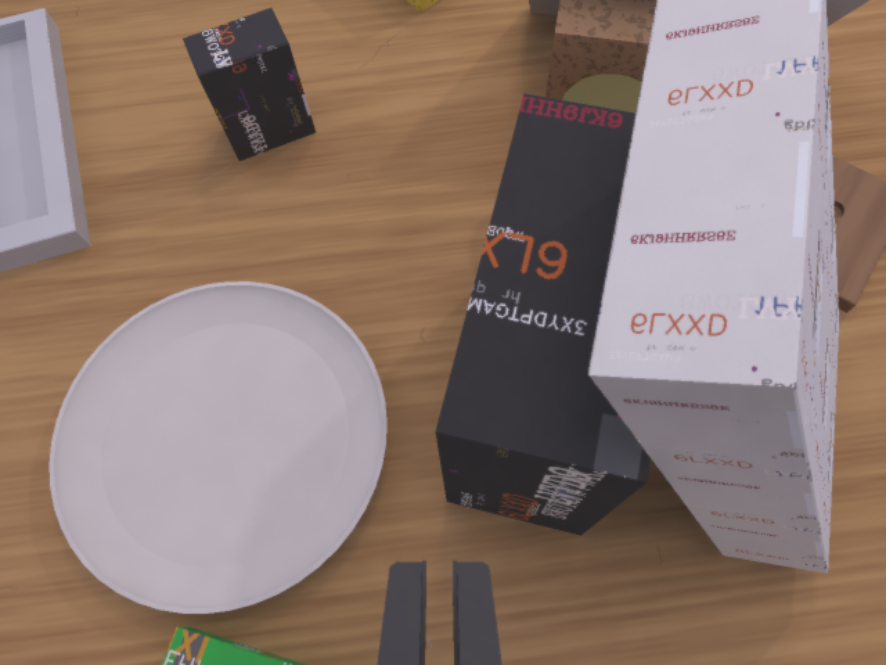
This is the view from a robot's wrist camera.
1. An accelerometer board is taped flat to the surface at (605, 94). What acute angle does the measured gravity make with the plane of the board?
90°
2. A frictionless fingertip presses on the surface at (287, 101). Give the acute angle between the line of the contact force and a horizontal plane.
0°
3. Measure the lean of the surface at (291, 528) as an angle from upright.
89°
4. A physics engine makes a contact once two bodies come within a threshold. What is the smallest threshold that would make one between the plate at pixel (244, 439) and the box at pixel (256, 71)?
7.3 centimetres
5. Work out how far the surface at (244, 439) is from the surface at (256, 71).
16.1 centimetres
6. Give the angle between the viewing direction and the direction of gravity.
23°
